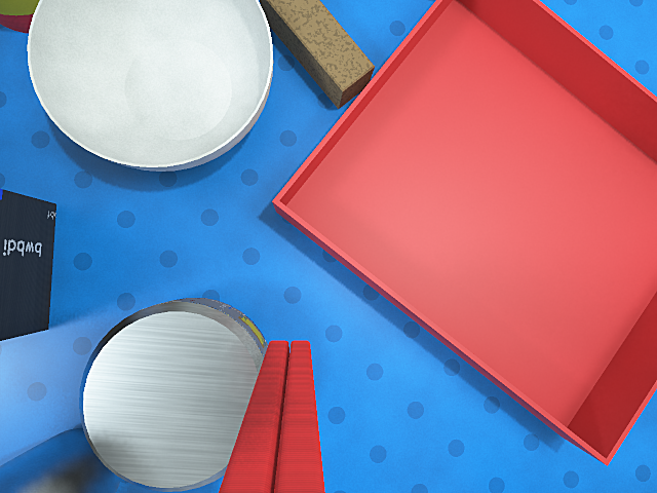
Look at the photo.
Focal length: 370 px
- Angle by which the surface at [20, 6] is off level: 90 degrees
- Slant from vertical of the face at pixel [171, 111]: 90 degrees
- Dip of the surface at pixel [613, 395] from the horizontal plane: 90 degrees
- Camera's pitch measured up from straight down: 6 degrees
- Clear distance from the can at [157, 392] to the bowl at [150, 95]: 0.06 m
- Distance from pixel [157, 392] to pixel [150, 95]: 0.16 m
